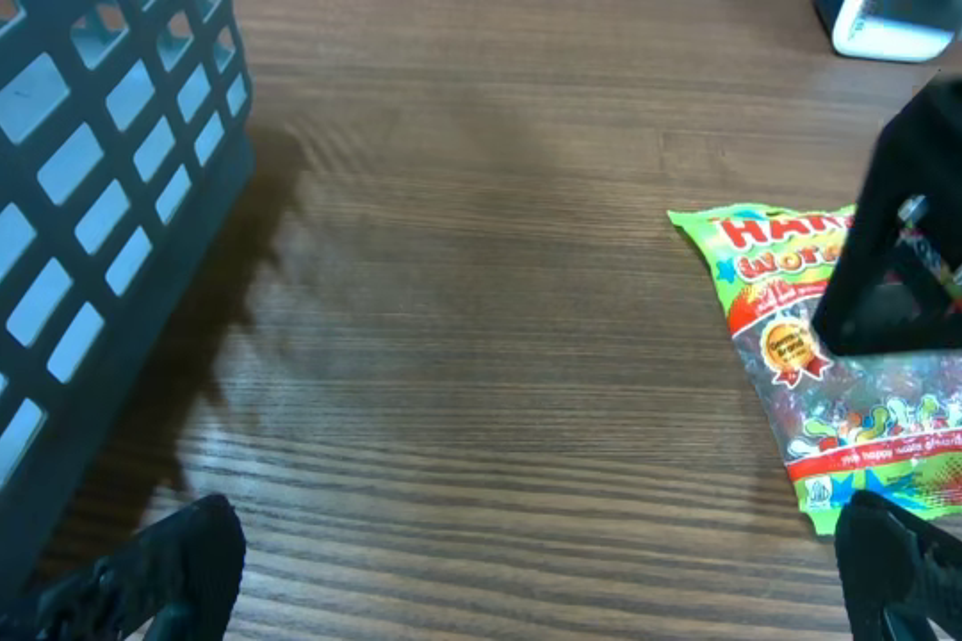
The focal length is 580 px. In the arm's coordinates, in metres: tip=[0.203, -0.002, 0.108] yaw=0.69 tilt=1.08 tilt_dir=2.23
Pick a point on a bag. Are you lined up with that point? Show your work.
Bag: at (898, 381)
Where the gripper would land if lowered vertically: (516, 634)
Error right in the picture ≈ 0.147 m
Error up in the picture ≈ 0.087 m
Picture right, in the arm's axes = (cos(yaw), sin(yaw)) = (cos(0.69), sin(0.69)) = (0.771, 0.637)
Picture up, in the arm's axes = (-sin(yaw), cos(yaw)) = (-0.637, 0.771)
Move = error right × picture right + error up × picture up = 0.147 × (0.771, 0.637) + 0.087 × (-0.637, 0.771) = (0.058, 0.161) m
Target = tip + move = (0.203, -0.002) + (0.058, 0.161) = (0.261, 0.159) m
Distance to move = √(0.058² + 0.161²) = 0.171 m
Lined up (within 0.02 m)? 0.171 ≥ 0.02, so no
